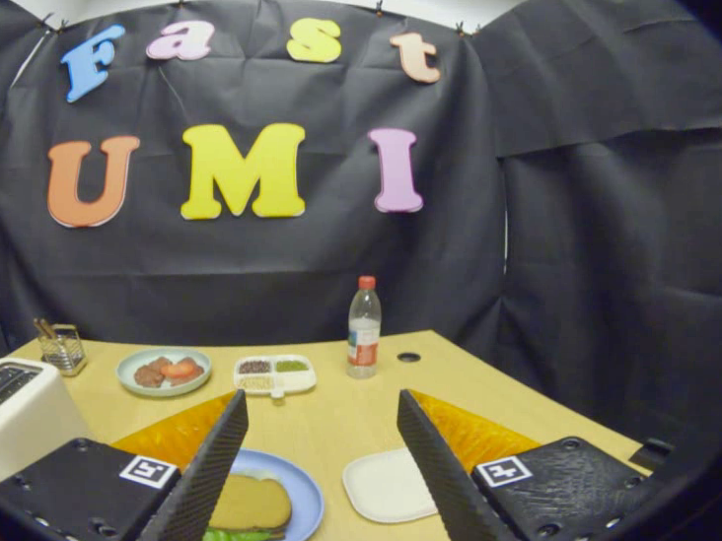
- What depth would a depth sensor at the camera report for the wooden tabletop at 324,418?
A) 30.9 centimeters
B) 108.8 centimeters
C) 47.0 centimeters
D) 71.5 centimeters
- C
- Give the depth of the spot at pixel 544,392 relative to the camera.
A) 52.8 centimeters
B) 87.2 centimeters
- B
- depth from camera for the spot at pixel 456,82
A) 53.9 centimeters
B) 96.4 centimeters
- B
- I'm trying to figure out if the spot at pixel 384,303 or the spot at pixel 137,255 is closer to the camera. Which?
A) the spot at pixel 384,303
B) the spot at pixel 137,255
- B
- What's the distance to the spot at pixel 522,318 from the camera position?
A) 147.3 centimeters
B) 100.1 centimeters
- B
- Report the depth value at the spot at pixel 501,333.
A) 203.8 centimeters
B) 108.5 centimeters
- B
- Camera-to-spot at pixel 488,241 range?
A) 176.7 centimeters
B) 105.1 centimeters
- B
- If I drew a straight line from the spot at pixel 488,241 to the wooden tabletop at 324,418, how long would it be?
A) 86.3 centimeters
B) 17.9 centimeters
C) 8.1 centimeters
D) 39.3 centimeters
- A
